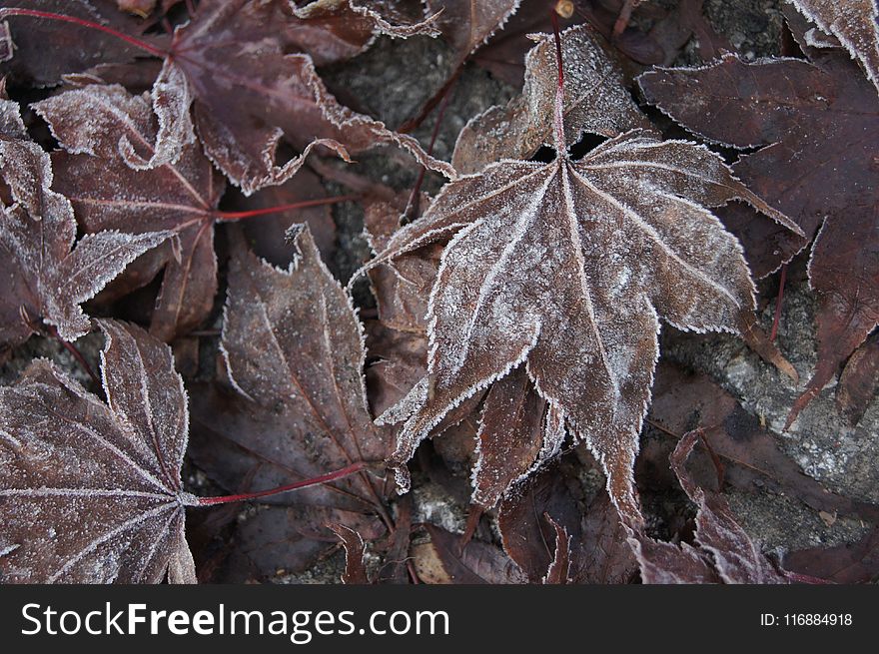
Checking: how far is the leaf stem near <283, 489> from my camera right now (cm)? 17.8 centimeters.
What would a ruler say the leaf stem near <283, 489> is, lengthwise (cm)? 2.8 centimeters.
